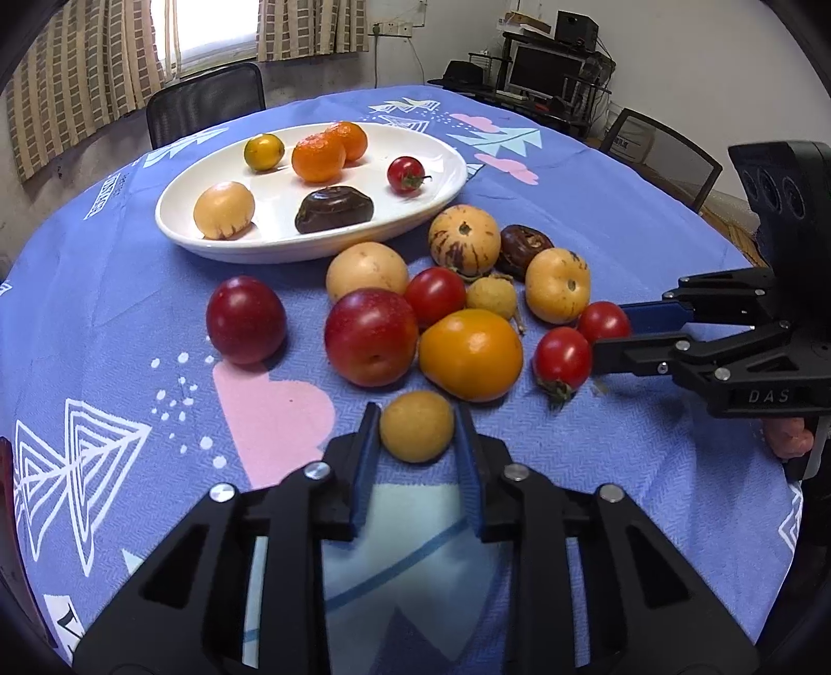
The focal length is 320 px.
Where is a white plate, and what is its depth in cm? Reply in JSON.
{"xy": [278, 190], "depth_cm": 23.8}
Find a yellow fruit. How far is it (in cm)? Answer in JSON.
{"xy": [471, 352], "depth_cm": 11.5}
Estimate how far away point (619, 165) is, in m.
0.341
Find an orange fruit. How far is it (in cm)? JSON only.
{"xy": [318, 158], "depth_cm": 22.3}
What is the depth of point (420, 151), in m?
0.276
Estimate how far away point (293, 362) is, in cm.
14.1
